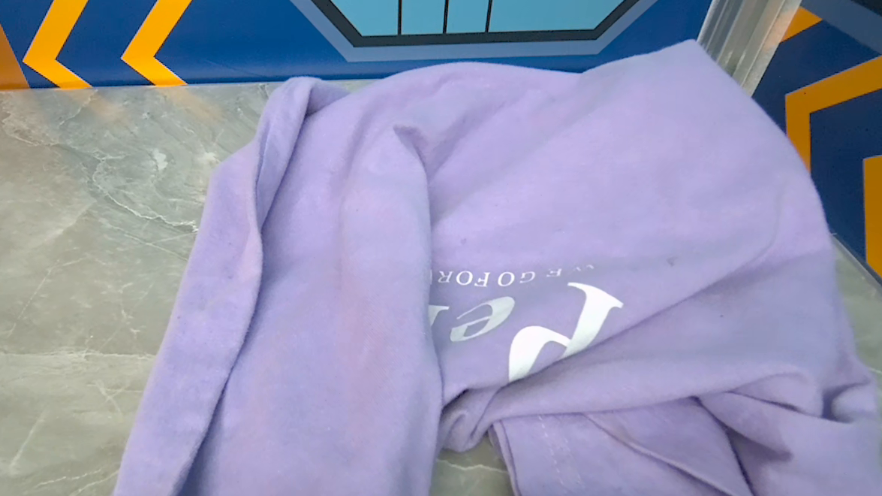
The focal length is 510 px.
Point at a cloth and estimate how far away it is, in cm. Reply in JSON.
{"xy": [564, 224], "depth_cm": 23.3}
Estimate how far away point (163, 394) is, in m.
0.175
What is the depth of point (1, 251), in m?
0.273
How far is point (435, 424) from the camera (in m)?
0.167
